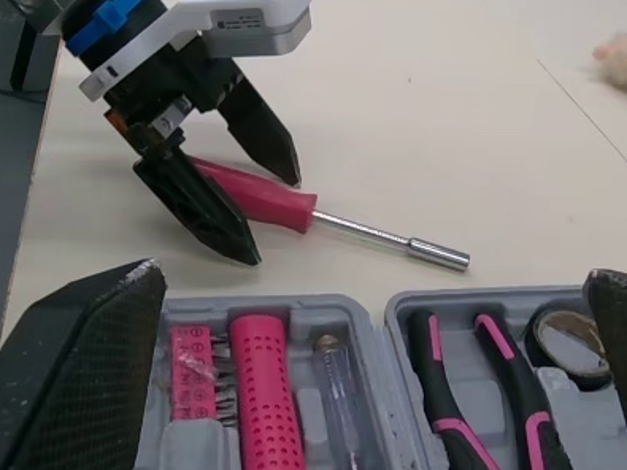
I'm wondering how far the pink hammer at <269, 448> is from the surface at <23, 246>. 169 mm.
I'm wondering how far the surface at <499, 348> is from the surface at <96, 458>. 226 mm.
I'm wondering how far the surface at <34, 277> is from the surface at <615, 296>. 269 mm.
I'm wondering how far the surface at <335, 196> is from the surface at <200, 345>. 142 mm.
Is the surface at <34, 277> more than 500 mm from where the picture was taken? No.
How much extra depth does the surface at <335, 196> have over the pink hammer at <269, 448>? 143 mm.
